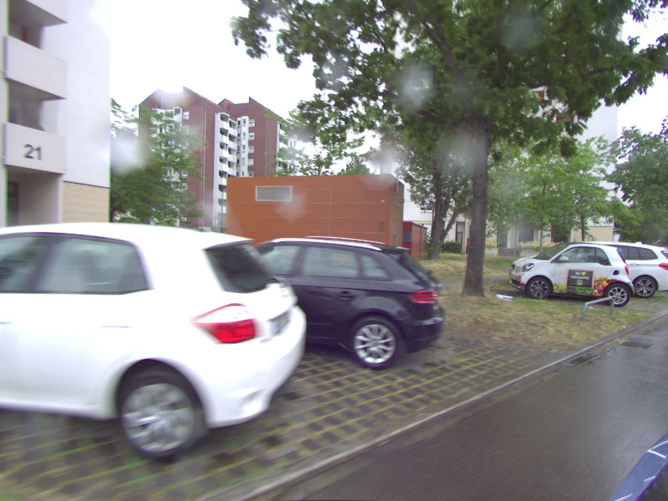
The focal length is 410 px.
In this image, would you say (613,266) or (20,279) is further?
(613,266)

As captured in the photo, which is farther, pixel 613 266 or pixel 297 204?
pixel 297 204

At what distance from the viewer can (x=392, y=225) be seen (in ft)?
54.0

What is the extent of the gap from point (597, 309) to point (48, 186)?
17.7 meters

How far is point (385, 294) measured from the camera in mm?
4832

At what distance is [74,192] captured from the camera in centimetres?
1752

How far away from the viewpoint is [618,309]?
9705 mm

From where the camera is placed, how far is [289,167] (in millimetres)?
23832

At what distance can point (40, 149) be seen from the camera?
13938 millimetres

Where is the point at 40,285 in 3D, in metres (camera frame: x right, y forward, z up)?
(-2.12, 2.97, -0.24)

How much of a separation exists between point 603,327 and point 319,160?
14958mm

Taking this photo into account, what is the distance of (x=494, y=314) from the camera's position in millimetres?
7493

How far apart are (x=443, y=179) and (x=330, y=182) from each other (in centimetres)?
572

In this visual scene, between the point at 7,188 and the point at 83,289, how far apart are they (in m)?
16.9

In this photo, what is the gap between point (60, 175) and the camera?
15.0m

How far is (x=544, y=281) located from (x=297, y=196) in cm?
1006

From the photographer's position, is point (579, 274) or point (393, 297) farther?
point (579, 274)

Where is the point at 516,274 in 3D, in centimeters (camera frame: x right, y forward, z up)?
(524, 1201, -68)

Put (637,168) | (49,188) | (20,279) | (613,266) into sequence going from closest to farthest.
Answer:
(20,279) < (613,266) < (49,188) < (637,168)

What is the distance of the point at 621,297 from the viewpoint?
422 inches

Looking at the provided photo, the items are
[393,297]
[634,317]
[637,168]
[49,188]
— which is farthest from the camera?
[637,168]

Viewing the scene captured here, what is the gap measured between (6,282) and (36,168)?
1371 centimetres

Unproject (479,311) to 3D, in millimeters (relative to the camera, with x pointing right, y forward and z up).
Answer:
(2682, 7664, -1078)
